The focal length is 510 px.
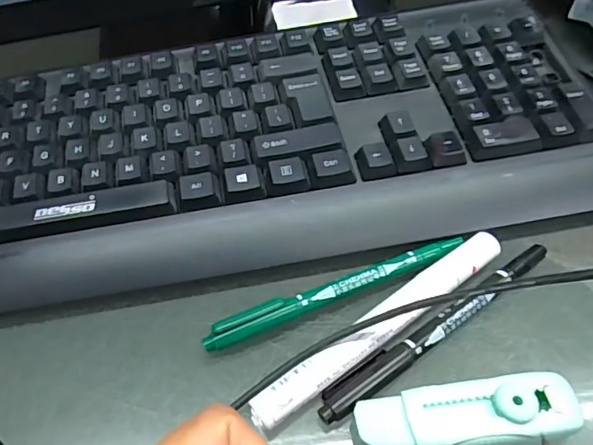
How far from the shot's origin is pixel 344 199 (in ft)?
0.90

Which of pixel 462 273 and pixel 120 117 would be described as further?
pixel 120 117

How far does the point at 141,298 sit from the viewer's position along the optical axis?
257 millimetres

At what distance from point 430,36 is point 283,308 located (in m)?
0.20

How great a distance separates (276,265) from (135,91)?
137 millimetres

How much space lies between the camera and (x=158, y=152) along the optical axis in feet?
0.90

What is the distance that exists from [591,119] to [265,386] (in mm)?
224

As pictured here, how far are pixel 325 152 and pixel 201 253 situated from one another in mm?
85

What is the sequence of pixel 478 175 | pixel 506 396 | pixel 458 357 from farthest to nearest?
pixel 478 175 > pixel 458 357 > pixel 506 396

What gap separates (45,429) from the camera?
21.9cm

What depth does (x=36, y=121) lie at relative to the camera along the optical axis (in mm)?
285

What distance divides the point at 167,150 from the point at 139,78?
61 mm

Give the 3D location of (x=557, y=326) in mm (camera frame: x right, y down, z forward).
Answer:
(119, 48, 253)

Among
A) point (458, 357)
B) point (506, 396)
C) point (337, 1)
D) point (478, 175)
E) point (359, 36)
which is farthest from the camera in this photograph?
point (337, 1)

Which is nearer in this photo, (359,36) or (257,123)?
(257,123)

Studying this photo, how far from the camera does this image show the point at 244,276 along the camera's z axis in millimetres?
263

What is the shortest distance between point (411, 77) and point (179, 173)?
0.15 m

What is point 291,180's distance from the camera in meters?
0.27

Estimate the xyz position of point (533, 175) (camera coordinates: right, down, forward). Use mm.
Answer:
(124, -25, 286)

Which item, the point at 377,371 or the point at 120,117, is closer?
the point at 377,371

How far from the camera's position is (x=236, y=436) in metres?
0.15

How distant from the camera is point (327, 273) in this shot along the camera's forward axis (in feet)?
0.89

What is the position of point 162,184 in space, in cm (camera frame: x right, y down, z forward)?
(-7.1, -2.0, 26.4)
